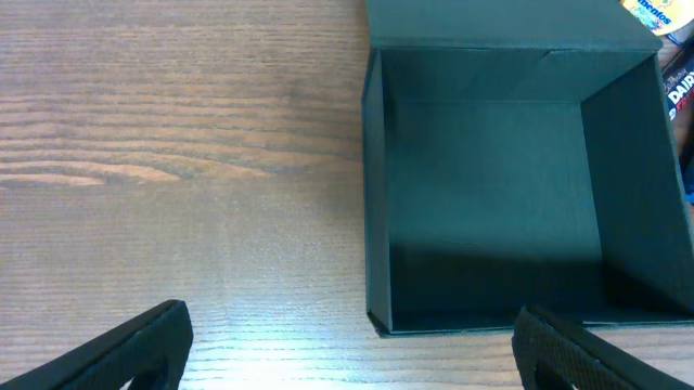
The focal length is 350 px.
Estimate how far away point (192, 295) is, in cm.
27.0
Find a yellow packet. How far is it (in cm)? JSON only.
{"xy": [662, 23], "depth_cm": 29.7}
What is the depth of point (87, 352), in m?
0.064
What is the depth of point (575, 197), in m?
0.298
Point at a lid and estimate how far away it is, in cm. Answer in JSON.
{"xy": [593, 25], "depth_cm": 25.1}
